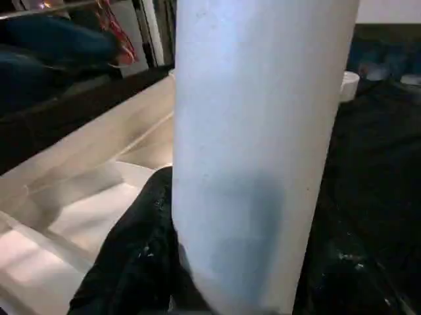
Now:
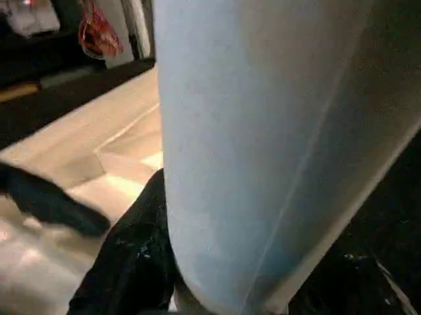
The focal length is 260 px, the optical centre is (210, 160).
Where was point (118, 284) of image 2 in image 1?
on the gripper
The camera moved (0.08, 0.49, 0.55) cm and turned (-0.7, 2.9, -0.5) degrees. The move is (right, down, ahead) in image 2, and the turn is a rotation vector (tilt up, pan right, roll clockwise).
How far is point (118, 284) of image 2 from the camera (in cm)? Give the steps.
In image 1: it moves with the camera, so can't triangulate
Depth by eye ≈ 6.1 cm
